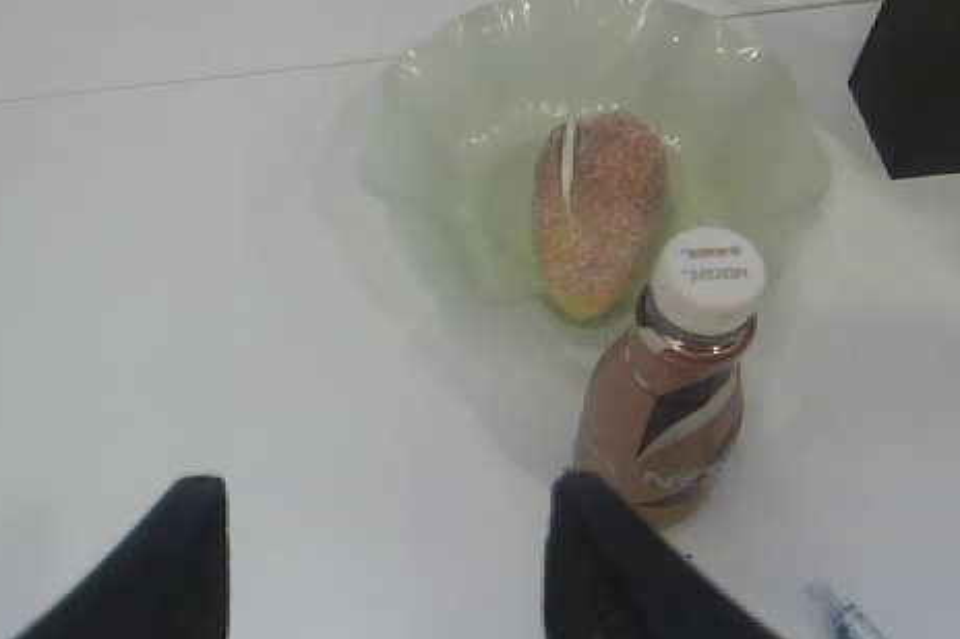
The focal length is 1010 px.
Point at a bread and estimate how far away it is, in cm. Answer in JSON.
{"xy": [596, 209], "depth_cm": 46.0}
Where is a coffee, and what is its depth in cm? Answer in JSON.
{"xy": [675, 375], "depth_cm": 33.7}
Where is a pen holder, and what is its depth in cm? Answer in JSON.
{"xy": [946, 44], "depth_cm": 47.0}
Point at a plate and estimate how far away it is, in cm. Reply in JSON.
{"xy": [493, 104], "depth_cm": 55.6}
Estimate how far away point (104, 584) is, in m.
0.091
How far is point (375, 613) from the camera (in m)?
0.423
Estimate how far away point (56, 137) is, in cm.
59.2
